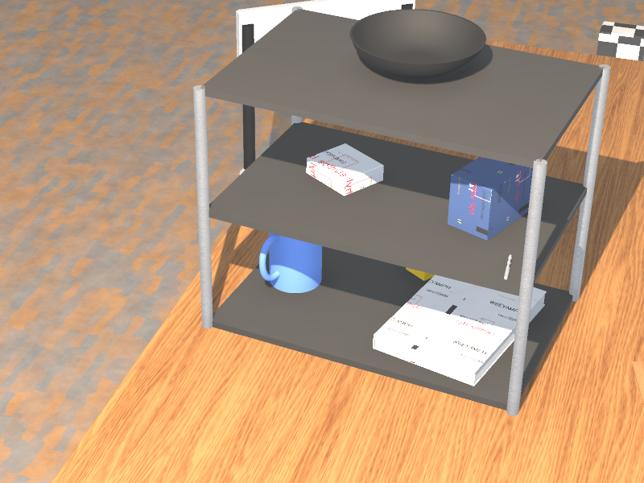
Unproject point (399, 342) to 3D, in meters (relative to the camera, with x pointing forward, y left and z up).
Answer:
(1.948, -0.109, -0.141)

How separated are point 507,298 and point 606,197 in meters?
0.42

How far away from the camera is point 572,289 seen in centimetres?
209.5

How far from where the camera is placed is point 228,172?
13.703ft

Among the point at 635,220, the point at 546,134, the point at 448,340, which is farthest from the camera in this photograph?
the point at 635,220

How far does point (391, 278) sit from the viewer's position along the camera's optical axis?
213.0cm

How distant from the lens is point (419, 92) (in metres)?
1.83

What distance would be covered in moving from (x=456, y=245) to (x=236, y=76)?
37.2 centimetres

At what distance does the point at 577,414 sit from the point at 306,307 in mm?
433

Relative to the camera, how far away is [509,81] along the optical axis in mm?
1864

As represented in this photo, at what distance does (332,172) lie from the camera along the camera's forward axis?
197.4 cm

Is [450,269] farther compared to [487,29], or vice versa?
[487,29]

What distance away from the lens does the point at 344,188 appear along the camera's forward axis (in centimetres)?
196.3

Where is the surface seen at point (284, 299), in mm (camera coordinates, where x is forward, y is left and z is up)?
(2077, 56, -87)

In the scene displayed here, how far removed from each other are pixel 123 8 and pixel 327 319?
135.47 inches

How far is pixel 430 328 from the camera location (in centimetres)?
197.8

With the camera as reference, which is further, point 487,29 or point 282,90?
point 487,29

